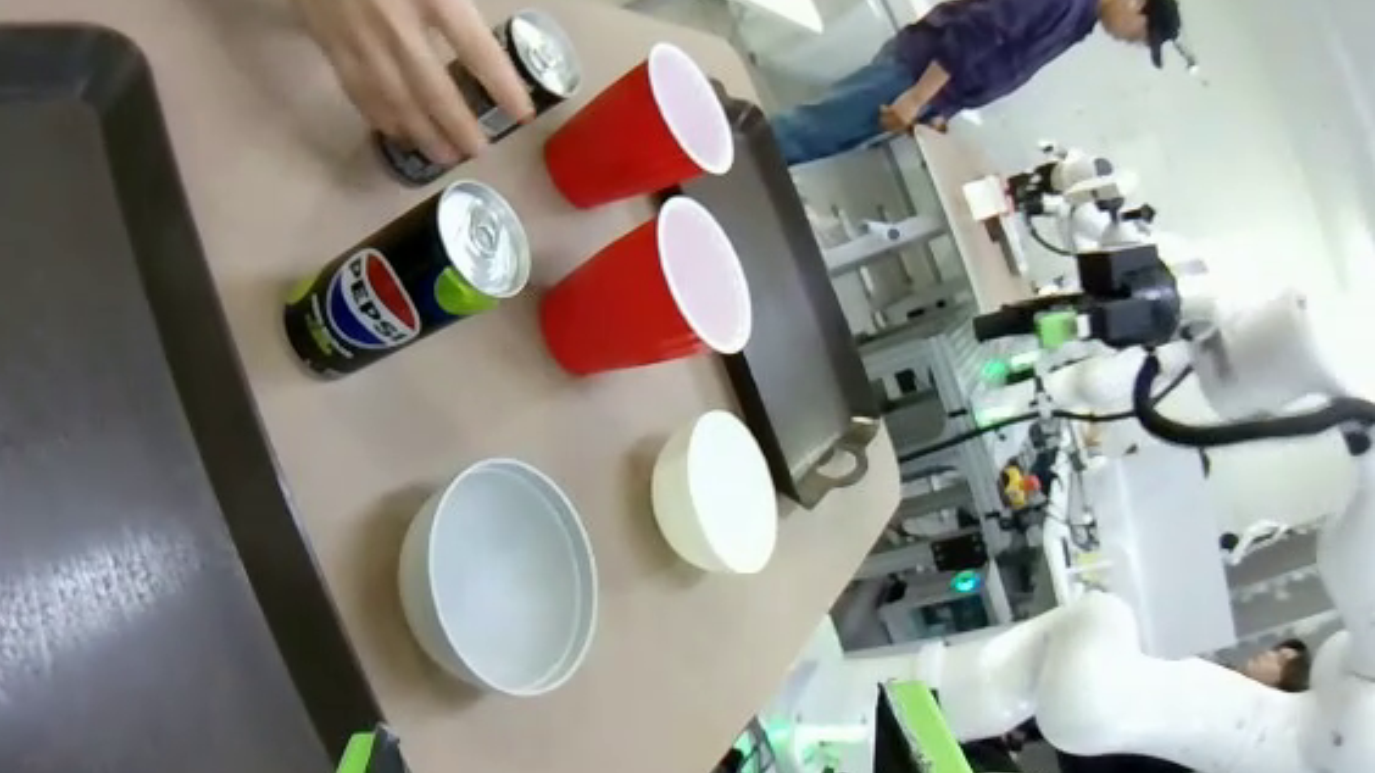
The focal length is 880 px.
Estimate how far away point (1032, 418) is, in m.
2.246
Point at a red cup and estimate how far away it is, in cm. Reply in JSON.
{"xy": [657, 128], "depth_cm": 56.2}
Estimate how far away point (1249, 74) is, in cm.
337.9
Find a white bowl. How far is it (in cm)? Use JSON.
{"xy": [493, 559], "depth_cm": 45.1}
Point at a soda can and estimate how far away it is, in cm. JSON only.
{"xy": [452, 257], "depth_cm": 33.7}
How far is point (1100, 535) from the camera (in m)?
2.105
